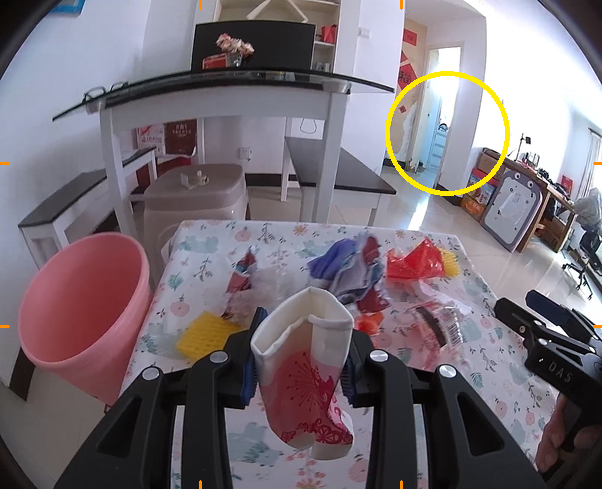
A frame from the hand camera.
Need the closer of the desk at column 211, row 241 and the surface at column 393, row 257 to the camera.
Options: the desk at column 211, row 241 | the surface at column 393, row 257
the surface at column 393, row 257
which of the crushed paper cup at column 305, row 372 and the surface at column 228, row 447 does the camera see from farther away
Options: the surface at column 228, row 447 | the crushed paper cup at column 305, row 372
the surface at column 228, row 447
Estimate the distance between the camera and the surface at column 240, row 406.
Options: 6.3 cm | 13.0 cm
6.3 cm
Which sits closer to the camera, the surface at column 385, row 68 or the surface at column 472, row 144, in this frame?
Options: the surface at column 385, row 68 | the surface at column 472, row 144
the surface at column 385, row 68
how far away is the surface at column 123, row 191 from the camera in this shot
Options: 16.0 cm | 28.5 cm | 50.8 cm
50.8 cm
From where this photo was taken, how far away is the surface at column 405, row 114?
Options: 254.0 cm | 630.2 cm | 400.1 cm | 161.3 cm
254.0 cm
